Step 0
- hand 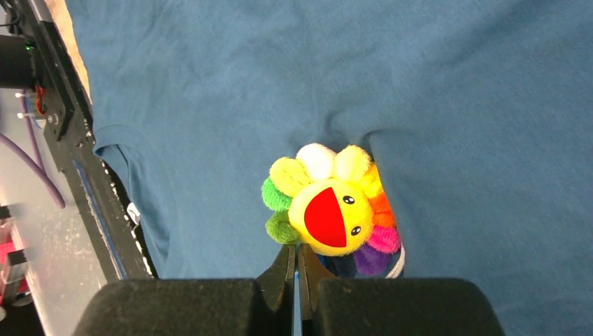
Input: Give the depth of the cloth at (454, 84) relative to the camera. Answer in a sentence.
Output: I'd say 4.6 inches.
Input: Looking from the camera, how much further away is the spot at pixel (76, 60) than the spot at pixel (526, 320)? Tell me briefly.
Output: Looks like 8.7 inches.
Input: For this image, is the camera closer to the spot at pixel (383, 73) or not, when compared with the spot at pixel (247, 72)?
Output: Yes.
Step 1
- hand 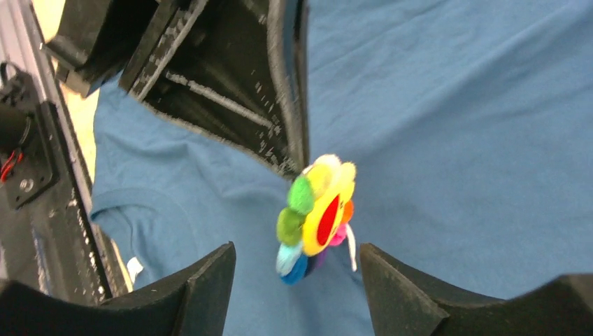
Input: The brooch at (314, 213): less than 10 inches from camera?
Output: Yes.
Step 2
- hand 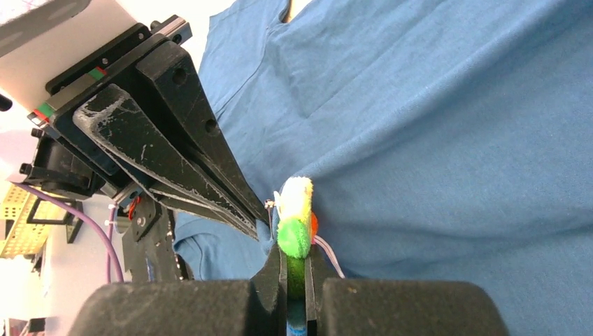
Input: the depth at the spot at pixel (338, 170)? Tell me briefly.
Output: About 9.4 inches from the camera.
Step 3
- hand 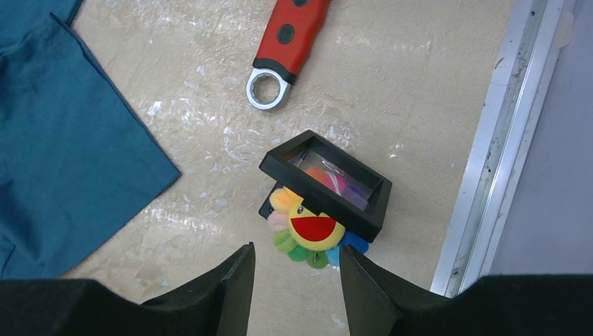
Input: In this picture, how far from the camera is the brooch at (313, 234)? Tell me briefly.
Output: 8.1 inches or so.
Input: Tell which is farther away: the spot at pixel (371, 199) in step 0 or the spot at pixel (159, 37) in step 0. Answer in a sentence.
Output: My answer is the spot at pixel (159, 37) in step 0.
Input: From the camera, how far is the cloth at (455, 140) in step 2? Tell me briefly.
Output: 7.4 inches or so.
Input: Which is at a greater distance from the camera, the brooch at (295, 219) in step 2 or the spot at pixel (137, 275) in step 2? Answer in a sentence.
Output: It would be the spot at pixel (137, 275) in step 2.
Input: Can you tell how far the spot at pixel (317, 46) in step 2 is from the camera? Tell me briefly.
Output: Approximately 11.2 inches.
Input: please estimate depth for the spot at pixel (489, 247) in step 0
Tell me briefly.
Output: About 4.7 inches.
